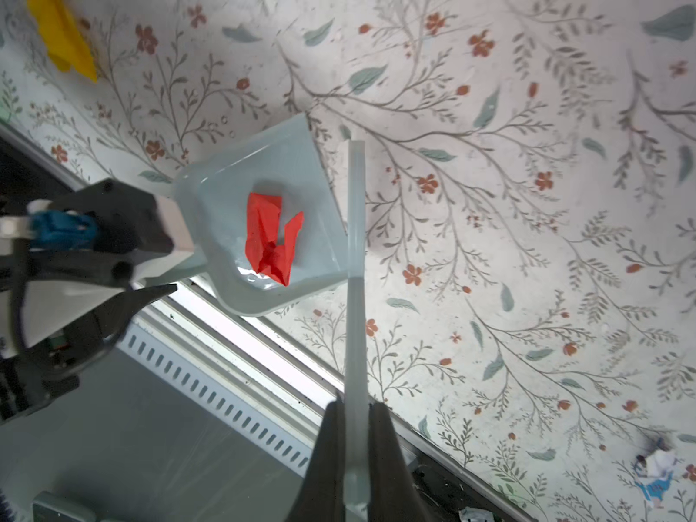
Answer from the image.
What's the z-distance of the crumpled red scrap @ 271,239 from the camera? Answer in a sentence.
Seen from the camera, the crumpled red scrap @ 271,239 lies at a depth of 23.7cm.

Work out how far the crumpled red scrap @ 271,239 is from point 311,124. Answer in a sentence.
Measured in 3D, the distance from the crumpled red scrap @ 271,239 to point 311,124 is 9.2cm.

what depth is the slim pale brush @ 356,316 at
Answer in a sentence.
The slim pale brush @ 356,316 appears at a camera distance of 11.7cm.

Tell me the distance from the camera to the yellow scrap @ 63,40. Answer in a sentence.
By my estimate, the yellow scrap @ 63,40 is 23.1cm from the camera.

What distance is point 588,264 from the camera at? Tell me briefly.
Point 588,264 appears at a camera distance of 23.2cm.

